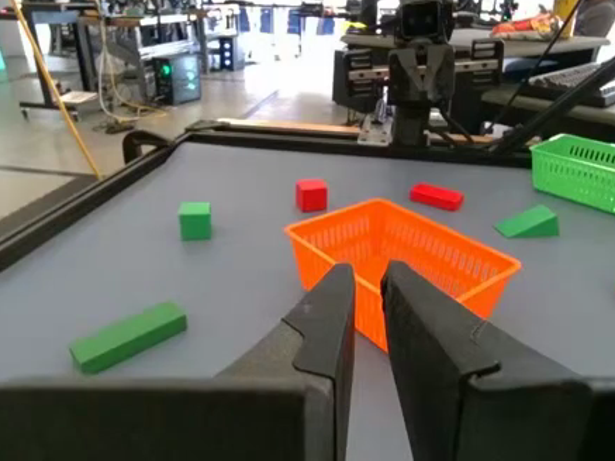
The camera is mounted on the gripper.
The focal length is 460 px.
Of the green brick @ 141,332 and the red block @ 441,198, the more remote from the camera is the red block.
